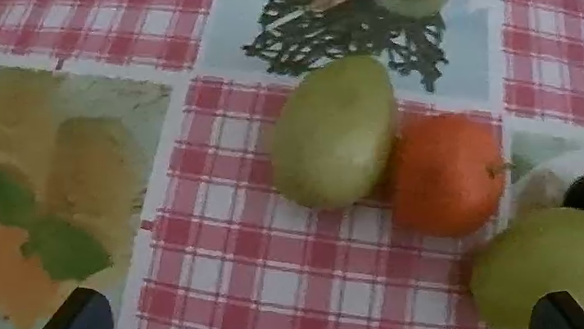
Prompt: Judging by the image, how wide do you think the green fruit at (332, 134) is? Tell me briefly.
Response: Approximately 38 mm.

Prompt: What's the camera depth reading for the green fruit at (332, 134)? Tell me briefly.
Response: 151 mm or so.

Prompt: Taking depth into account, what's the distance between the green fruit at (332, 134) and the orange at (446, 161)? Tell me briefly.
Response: Around 35 mm, point to point.

